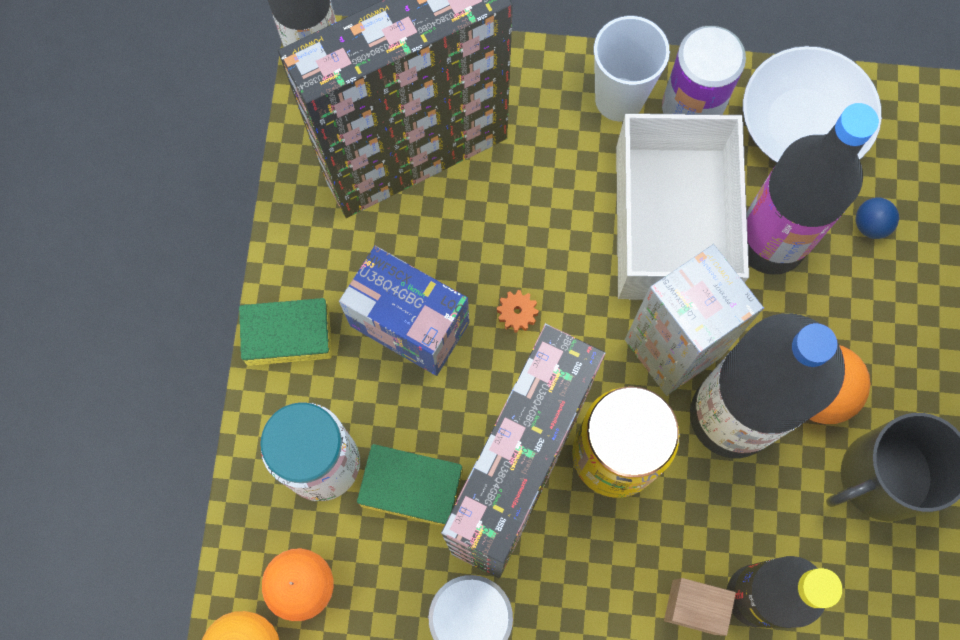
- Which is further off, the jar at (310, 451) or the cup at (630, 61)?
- It would be the cup.
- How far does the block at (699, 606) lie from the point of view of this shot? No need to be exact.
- Maybe 1085 millimetres.
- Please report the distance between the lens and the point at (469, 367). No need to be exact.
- Close to 1199 millimetres.
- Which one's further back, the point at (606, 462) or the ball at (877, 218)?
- The ball at (877, 218) is farther.
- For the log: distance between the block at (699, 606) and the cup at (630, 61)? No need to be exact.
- 562 millimetres or so.
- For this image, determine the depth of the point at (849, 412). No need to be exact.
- About 1129 millimetres from the camera.
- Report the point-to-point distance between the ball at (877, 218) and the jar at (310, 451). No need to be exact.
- That's roughly 615 millimetres.
